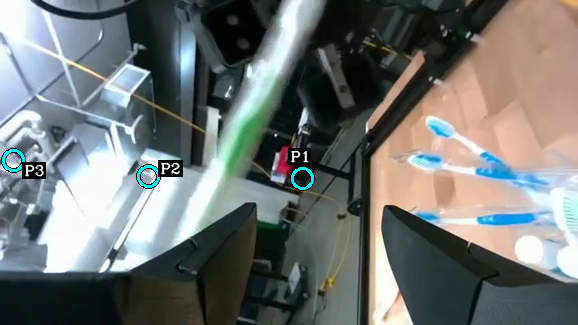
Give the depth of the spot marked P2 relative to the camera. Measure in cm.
466
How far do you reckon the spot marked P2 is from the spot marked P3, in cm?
236
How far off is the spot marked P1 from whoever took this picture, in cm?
552
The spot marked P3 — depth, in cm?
231
